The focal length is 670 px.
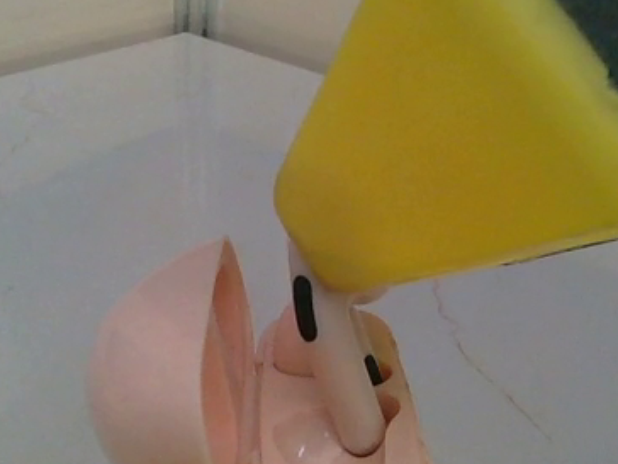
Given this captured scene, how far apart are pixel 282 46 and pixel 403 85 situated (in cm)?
68.9

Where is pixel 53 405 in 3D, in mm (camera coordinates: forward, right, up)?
(260, -99, -67)

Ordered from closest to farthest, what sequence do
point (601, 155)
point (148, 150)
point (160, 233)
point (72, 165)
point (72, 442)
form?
1. point (601, 155)
2. point (72, 442)
3. point (160, 233)
4. point (72, 165)
5. point (148, 150)

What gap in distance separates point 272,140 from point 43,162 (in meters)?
0.16

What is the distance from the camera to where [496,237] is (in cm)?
5.9

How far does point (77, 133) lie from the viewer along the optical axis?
0.48 meters

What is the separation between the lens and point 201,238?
374 millimetres

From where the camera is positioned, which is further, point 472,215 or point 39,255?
point 39,255

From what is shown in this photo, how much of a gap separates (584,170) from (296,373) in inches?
1.95

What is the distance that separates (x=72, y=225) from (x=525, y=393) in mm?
253

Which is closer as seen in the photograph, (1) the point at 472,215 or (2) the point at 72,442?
(1) the point at 472,215

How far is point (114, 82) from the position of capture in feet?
1.87

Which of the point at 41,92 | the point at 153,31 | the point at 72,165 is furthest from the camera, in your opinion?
the point at 153,31

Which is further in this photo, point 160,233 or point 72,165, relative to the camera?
point 72,165

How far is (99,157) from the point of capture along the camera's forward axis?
1.474 feet

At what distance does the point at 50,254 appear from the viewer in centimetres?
34.8

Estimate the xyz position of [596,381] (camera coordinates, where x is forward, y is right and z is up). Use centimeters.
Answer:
(29.9, 13.3, -6.9)

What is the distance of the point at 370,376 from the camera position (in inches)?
3.41

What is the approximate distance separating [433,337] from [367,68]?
0.27 m

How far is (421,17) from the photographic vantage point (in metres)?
0.06

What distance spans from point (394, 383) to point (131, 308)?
0.04 meters

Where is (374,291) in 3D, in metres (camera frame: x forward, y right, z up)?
(0.075, 0.007, -0.007)

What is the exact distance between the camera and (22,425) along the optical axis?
0.821ft
